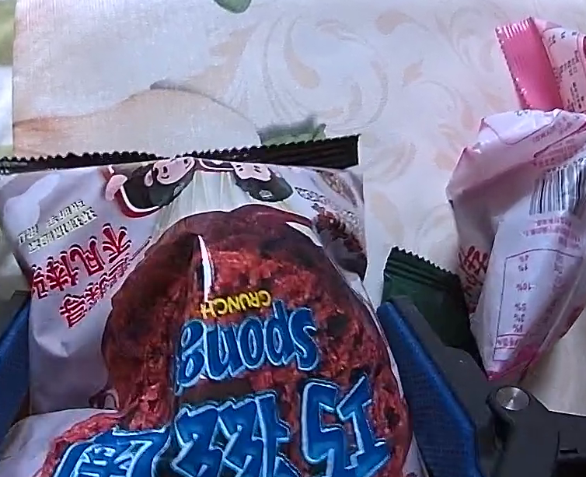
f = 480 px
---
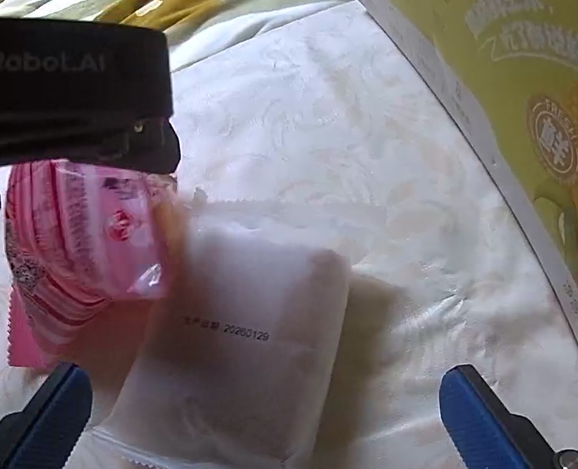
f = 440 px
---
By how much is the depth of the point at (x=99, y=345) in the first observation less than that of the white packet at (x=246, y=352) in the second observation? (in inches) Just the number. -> 1.4
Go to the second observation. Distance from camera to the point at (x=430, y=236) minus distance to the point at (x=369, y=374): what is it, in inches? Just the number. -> 0.9
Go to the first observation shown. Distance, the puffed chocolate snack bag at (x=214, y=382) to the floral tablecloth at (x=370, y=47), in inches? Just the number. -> 6.1
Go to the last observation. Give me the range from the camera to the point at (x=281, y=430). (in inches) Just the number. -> 4.5
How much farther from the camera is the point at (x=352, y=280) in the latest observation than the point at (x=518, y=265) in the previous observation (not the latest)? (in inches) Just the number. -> 1.5
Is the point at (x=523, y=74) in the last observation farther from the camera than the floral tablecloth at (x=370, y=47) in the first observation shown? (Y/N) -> N.
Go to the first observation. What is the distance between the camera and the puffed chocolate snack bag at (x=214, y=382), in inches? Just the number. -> 2.9
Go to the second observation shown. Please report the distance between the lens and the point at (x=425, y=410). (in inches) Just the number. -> 5.1
